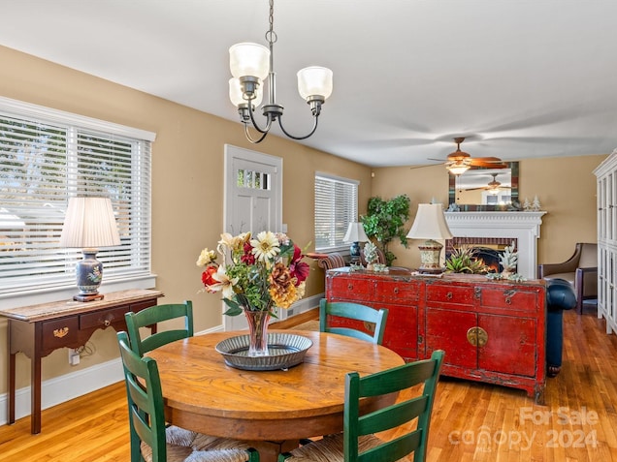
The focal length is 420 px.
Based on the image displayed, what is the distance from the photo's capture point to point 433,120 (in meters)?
4.59

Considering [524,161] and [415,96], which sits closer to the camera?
[415,96]

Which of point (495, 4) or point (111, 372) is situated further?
point (111, 372)

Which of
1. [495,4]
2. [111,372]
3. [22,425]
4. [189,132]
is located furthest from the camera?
[189,132]

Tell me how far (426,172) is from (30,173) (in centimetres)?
654

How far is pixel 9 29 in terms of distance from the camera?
8.09 feet

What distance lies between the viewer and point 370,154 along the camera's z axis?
6816mm

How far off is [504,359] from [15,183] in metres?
3.64

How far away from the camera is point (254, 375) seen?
1559mm

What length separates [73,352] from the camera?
3140mm

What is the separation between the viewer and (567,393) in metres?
3.23

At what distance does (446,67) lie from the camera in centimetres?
305

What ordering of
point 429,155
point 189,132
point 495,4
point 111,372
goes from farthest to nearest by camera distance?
point 429,155 → point 189,132 → point 111,372 → point 495,4

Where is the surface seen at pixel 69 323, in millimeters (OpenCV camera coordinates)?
(-1530, 590, 2722)

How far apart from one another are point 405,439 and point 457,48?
2.38 m

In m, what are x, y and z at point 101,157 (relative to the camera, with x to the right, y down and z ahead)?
(-1.65, -0.59, 3.39)

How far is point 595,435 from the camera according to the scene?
2.60 metres

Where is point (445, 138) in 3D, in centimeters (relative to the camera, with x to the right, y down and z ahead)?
(179, -120, 553)

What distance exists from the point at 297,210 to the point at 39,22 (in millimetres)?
3903

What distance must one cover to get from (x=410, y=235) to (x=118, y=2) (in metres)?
2.55

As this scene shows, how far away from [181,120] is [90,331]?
6.92ft

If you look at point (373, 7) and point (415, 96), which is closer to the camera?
point (373, 7)

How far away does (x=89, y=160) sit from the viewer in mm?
3296
